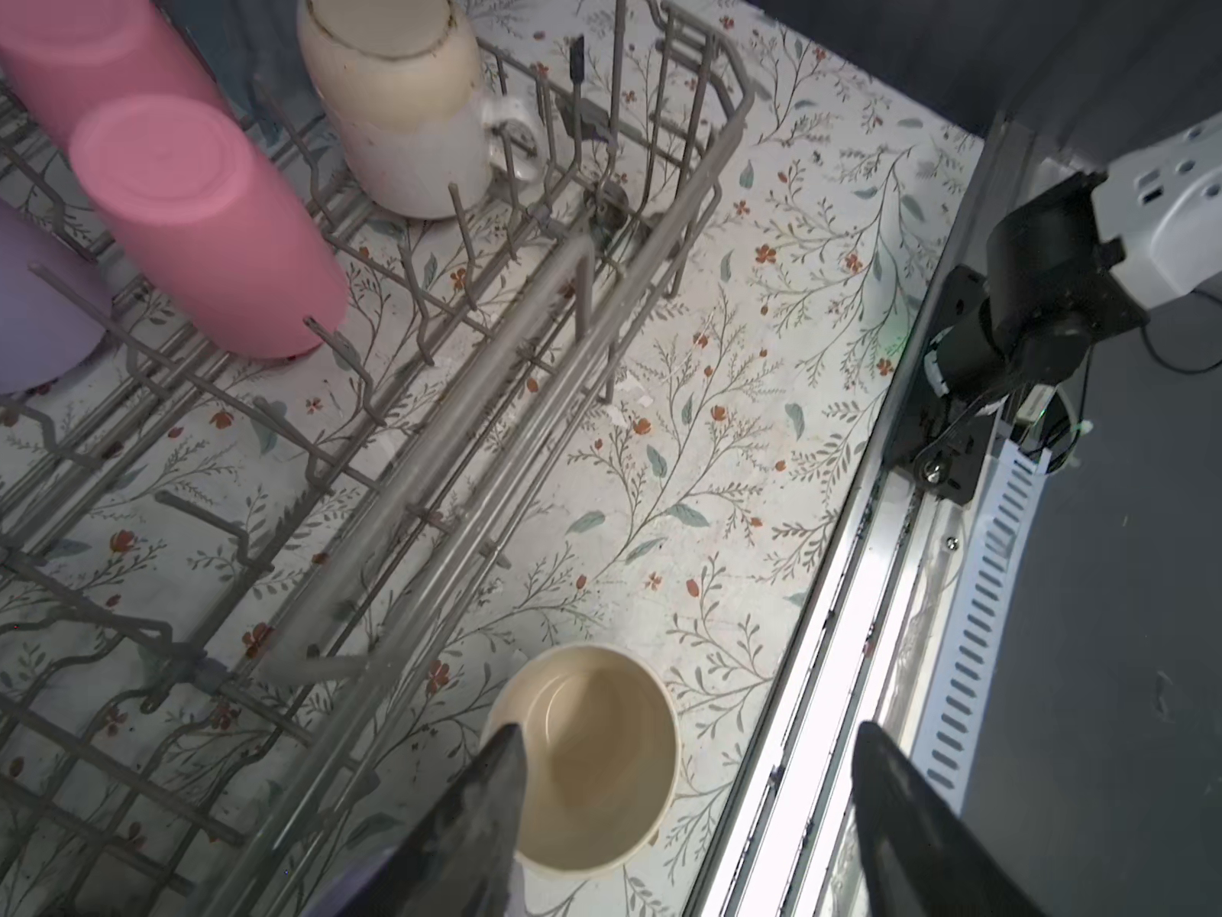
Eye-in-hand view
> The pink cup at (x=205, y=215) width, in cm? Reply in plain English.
From the image, the width of the pink cup at (x=205, y=215) is estimated at 7.1 cm.
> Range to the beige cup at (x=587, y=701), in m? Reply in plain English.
In this image, the depth of the beige cup at (x=587, y=701) is roughly 0.297 m.
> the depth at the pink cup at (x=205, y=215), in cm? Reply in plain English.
Measured from the camera, the pink cup at (x=205, y=215) is 20.9 cm away.
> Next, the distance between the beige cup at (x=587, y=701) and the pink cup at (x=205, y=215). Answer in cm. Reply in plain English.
The estimated distance from the pink cup at (x=205, y=215) to the beige cup at (x=587, y=701) is 27.8 cm.
